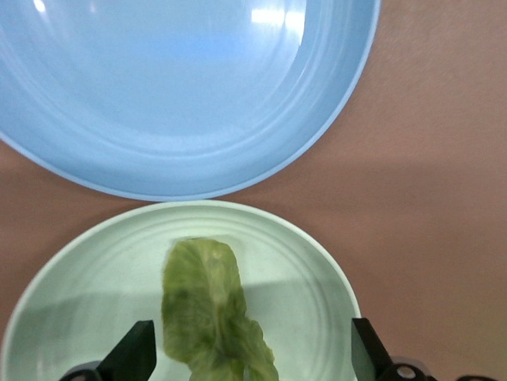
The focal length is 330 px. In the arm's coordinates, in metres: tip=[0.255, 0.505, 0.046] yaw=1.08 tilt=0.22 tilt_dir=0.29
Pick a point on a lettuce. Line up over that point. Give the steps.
Lettuce: at (211, 326)
Going straight down, the gripper lands at: (247, 277)
Gap right in the picture ≈ -0.023 m
Gap up in the picture ≈ -0.014 m
Picture right, in the arm's axes = (cos(yaw), sin(yaw)) = (cos(1.08), sin(1.08)) = (0.471, 0.882)
Picture up, in the arm's axes = (-sin(yaw), cos(yaw)) = (-0.882, 0.471)
Move = gap right · picture right + gap up · picture up = -0.023 · (0.471, 0.882) + (-0.014) · (-0.882, 0.471) = (0.002, -0.027) m
Target = tip + move = (0.255, 0.505) + (0.002, -0.027) = (0.257, 0.478) m
Length of the move = √(0.002² + (-0.027)²) = 0.027 m
Lined up to begin with (within 0.02 m)? 0.027 ≥ 0.02, so no
